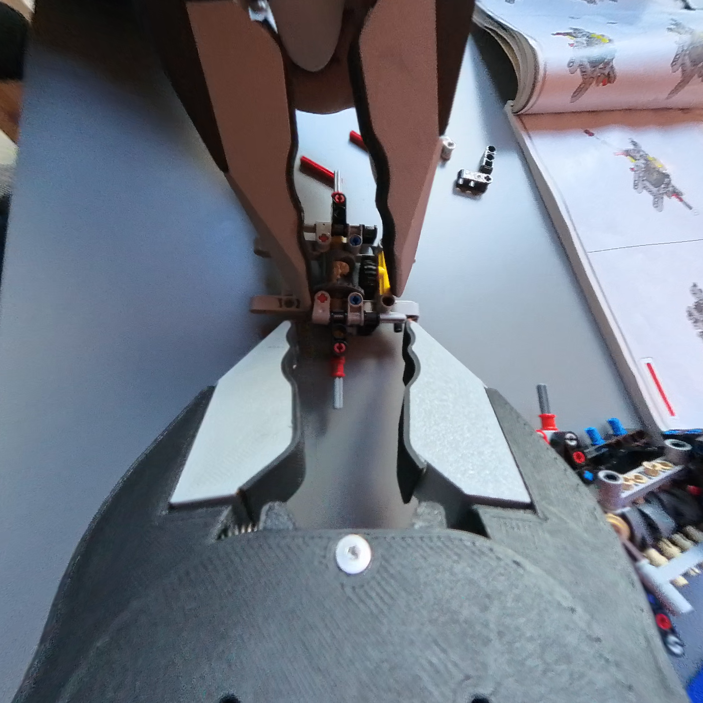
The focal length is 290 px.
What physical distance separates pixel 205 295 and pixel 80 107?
6.23 inches

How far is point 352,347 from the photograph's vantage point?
16.3cm

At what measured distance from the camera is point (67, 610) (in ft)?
0.152

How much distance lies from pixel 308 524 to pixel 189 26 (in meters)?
0.184

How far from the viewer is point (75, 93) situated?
0.629ft

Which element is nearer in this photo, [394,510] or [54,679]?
[54,679]

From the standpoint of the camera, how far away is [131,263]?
164 mm

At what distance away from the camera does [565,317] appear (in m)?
0.184

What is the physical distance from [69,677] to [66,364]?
0.498 feet

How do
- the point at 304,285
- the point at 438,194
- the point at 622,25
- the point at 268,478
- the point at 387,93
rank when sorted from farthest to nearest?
1. the point at 622,25
2. the point at 438,194
3. the point at 304,285
4. the point at 387,93
5. the point at 268,478

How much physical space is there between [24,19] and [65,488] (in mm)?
363

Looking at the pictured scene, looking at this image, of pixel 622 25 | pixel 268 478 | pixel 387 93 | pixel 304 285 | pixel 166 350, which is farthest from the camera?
pixel 622 25

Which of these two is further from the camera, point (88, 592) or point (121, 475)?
point (121, 475)

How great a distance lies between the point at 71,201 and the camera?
17.0 cm

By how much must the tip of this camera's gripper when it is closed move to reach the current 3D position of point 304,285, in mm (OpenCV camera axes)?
(-21, -16, -20)

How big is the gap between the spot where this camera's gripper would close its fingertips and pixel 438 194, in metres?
0.120

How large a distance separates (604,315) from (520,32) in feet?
0.689

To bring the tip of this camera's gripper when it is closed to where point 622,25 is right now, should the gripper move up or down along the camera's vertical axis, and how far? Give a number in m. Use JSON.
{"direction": "up", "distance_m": 0.233}

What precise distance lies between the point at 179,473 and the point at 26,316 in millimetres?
158

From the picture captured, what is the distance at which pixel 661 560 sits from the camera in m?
0.117

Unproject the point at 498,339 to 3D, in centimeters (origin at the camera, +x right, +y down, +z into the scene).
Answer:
(8.7, -0.7, 17.5)

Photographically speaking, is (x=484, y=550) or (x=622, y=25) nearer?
(x=484, y=550)

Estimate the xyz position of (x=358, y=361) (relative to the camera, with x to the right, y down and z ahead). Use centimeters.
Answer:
(0.4, 0.5, 16.2)

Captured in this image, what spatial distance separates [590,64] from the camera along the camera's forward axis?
0.667 feet

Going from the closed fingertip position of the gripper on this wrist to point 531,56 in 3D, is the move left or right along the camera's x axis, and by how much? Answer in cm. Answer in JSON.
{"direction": "right", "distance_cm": 12.5}

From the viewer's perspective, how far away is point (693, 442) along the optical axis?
0.427 ft

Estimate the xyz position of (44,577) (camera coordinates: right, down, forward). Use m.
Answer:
(-0.127, 0.093, 0.121)
